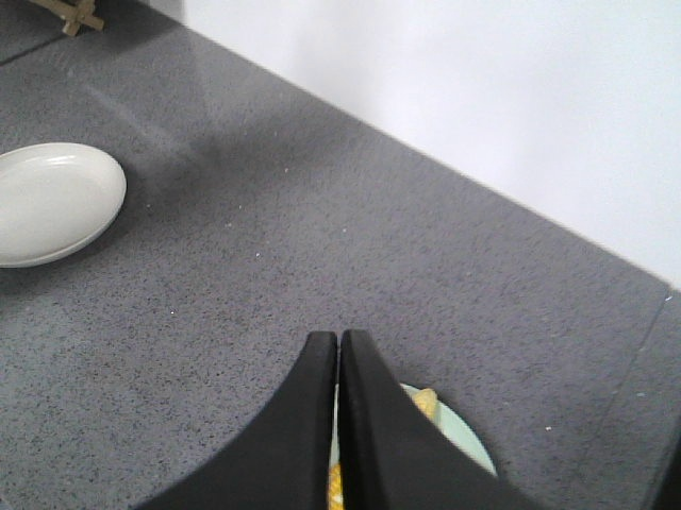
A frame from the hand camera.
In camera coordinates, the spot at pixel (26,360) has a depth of 500 mm.
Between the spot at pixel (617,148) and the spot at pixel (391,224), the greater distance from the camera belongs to the spot at pixel (391,224).
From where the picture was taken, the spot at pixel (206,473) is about 68 mm away.
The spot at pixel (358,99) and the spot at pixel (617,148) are 352 mm apart.
